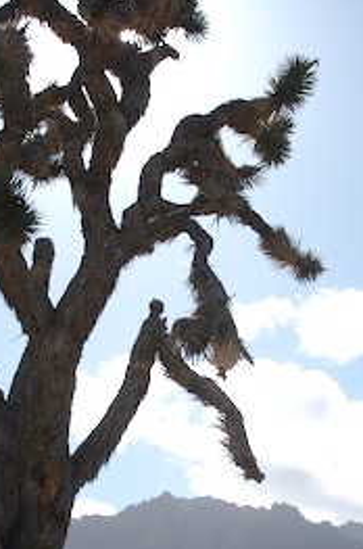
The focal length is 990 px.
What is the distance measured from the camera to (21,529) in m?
6.86

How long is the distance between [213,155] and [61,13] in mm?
1704

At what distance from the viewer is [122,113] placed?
8.19 meters

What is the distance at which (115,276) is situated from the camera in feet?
25.1

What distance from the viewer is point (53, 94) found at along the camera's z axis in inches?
335

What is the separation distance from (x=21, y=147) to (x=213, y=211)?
1705mm

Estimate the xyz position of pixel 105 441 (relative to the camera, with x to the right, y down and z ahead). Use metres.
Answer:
(-0.58, 1.26, 7.37)

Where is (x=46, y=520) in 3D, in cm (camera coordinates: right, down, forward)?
(-96, 175, 686)

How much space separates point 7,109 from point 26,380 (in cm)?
228

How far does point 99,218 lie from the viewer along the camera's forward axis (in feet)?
25.7

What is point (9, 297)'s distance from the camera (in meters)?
7.53

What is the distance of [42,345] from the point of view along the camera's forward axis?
7349 mm

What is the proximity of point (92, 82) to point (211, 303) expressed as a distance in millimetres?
2236

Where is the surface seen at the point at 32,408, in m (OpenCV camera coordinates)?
(-1.09, 0.97, 7.10)

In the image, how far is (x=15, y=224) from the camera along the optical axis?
23.5 feet

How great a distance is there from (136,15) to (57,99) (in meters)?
0.94

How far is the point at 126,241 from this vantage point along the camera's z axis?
25.4 feet

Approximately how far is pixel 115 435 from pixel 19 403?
0.77 m
